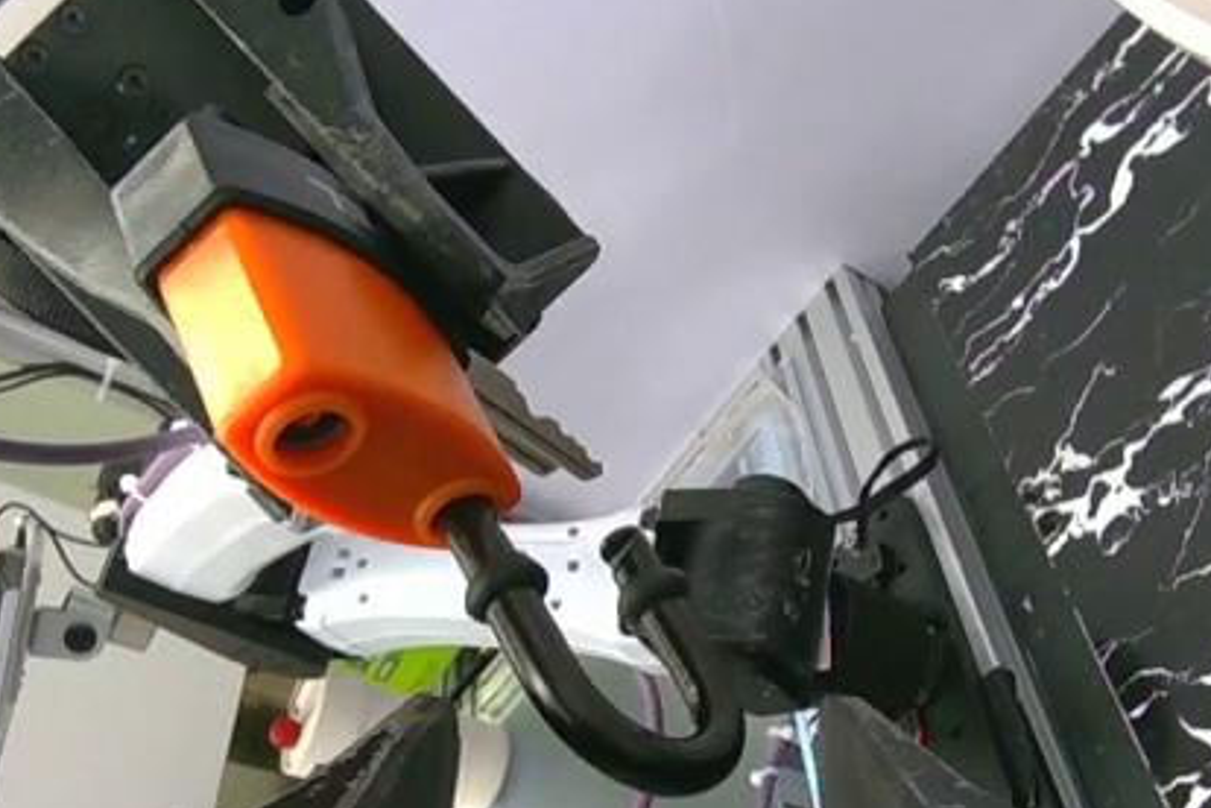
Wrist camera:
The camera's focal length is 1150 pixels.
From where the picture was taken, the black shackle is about 4.8 inches away.
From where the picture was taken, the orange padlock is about 4.5 inches away.
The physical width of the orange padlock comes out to 1.6 inches.
